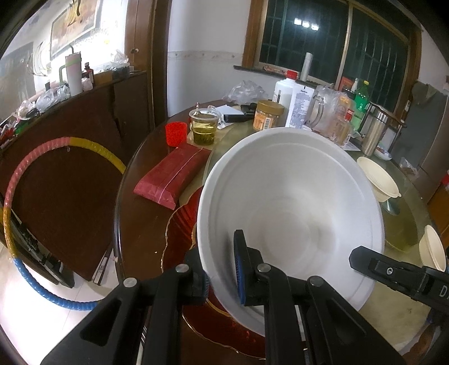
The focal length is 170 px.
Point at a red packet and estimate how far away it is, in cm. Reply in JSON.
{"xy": [174, 175], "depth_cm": 29.6}
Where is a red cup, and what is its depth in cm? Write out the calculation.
Location: (176, 133)
Edges: (165, 134), (187, 134)
Apparent span = 187 - 165 = 22 px
True span ≈ 5.2 cm
Depth = focal length × true span / apparent span = 170 × 5.2 / 22 = 40.2 cm
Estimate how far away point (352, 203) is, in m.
0.126
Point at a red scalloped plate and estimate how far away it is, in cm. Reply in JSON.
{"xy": [180, 225], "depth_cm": 16.3}
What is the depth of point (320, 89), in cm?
45.3
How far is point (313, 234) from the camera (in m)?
0.148
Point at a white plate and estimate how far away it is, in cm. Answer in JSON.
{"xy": [295, 202], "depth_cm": 15.5}
